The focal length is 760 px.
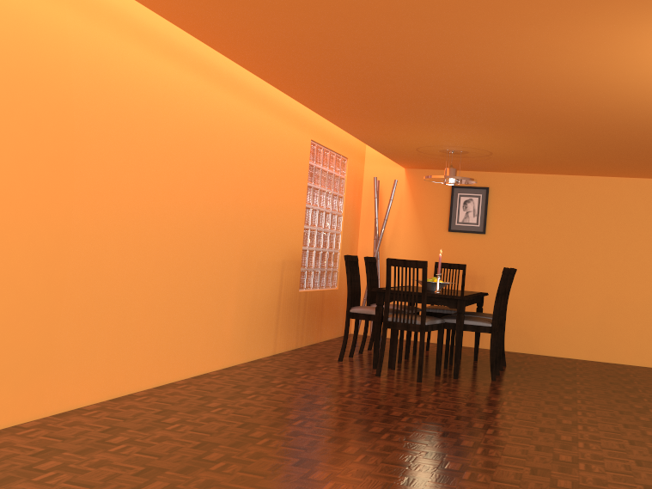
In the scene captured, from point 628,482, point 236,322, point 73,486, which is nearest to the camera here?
point 73,486

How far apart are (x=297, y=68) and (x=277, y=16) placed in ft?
2.70

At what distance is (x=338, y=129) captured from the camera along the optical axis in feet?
22.7

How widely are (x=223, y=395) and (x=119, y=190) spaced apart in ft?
3.98

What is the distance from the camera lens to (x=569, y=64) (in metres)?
3.38

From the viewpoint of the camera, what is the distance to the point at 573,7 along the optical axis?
2644mm

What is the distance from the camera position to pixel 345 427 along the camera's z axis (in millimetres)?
3525

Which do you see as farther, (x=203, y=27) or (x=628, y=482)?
(x=203, y=27)

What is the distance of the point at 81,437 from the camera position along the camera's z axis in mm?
2994

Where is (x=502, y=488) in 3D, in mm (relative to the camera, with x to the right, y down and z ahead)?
(640, 883, 2751)

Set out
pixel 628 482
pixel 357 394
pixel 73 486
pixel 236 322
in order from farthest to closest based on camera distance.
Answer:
pixel 236 322
pixel 357 394
pixel 628 482
pixel 73 486

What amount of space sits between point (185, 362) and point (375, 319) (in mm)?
1560

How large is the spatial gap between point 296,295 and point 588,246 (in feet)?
9.45

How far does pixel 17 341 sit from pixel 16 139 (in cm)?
81

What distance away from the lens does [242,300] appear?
5150 millimetres

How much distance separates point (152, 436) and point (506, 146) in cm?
372

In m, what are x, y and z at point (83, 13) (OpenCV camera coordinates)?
(-1.06, -1.01, 3.33)

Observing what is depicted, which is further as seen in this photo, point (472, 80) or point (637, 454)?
point (472, 80)

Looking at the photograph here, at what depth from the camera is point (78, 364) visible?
11.4ft

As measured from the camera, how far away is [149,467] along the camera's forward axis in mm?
2669

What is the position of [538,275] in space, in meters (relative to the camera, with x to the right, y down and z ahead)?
(2.02, 0.29, 7.24)

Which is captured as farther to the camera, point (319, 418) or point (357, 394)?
point (357, 394)

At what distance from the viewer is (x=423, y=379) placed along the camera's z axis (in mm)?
5151
